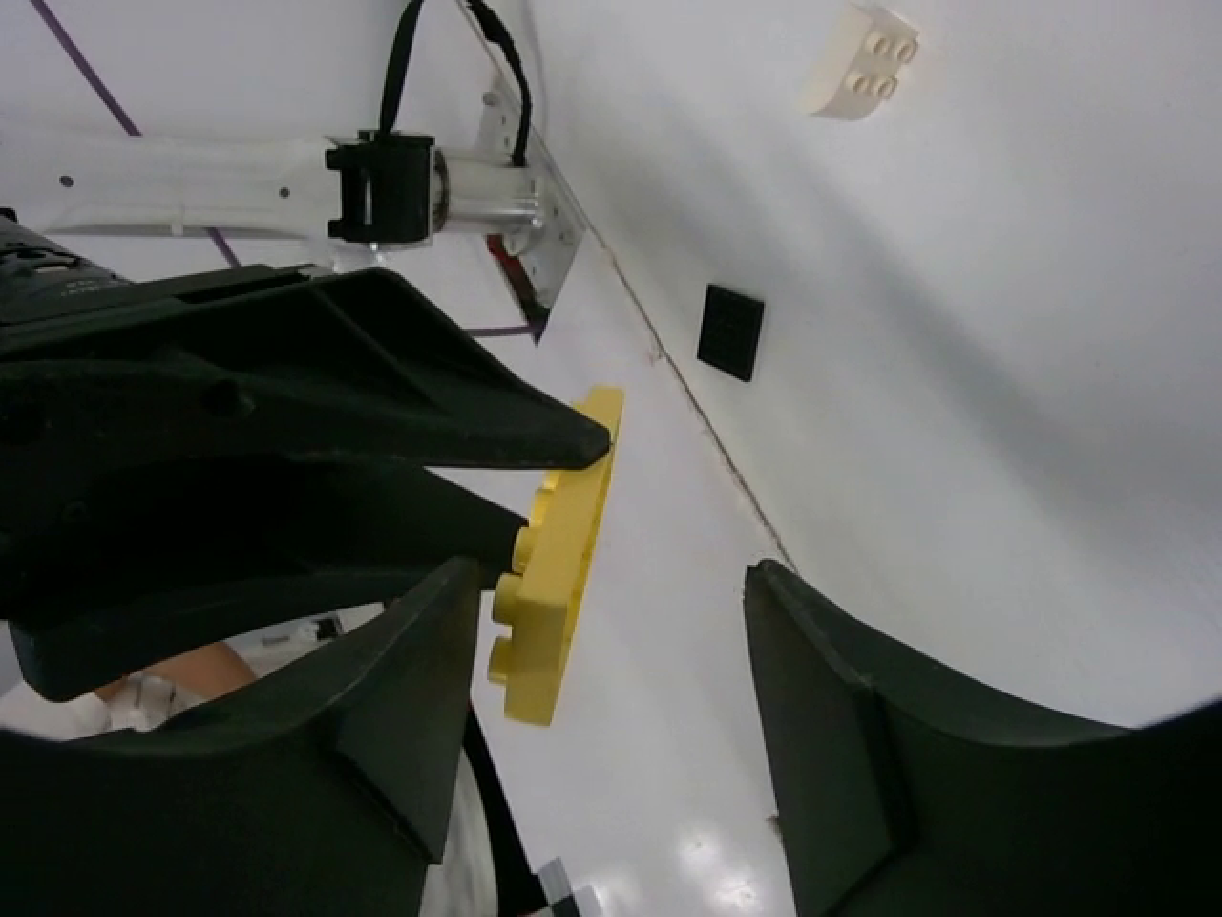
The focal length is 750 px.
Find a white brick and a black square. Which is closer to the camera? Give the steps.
White brick: at (860, 58), depth ≈ 31.7 cm
Black square: at (730, 331), depth ≈ 44.7 cm
Depths: 31.7 < 44.7
Closer to the camera: white brick
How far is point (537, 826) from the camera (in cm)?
81.1
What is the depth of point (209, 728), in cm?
7.2
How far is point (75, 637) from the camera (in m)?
0.154
